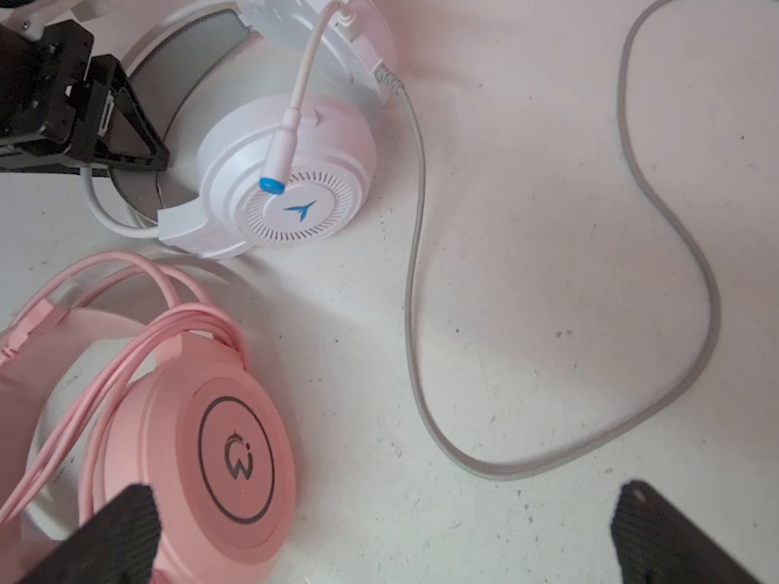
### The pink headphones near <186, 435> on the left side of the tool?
yes

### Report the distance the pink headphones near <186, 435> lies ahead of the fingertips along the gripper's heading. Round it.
around 8 centimetres

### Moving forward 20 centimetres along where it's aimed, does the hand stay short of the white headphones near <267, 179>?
no

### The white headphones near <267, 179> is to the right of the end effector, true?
no

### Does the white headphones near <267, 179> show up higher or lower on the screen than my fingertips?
higher

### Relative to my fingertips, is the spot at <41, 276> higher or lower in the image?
higher

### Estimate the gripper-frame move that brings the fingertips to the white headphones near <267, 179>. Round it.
left by 4 centimetres, then up by 3 centimetres, then forward by 10 centimetres

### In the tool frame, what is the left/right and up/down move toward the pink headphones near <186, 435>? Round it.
left by 8 centimetres, then down by 7 centimetres

